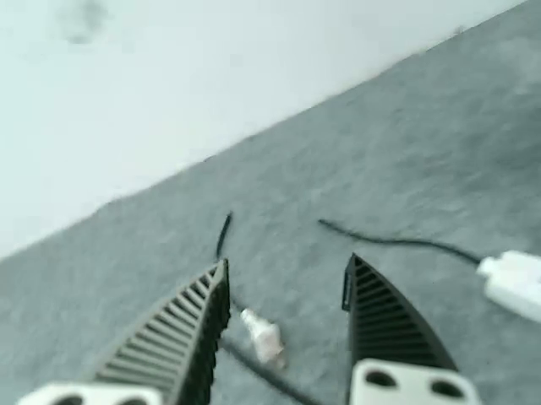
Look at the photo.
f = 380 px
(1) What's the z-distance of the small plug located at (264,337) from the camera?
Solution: about 25.1 centimetres
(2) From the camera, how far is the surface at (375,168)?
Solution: about 36.1 centimetres
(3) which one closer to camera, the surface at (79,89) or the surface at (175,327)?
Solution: the surface at (175,327)
